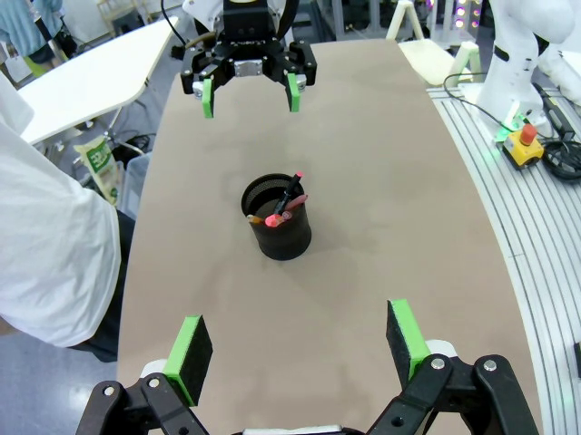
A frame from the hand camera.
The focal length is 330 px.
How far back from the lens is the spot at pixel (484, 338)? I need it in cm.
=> 37.8 cm.
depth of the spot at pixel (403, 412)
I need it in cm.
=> 7.3 cm.
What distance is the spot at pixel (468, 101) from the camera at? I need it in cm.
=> 75.8 cm.
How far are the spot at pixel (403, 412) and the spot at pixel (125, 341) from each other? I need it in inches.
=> 19.2 in.
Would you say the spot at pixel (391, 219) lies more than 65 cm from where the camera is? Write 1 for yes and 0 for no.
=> 0
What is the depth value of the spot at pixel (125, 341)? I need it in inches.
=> 17.5 in.
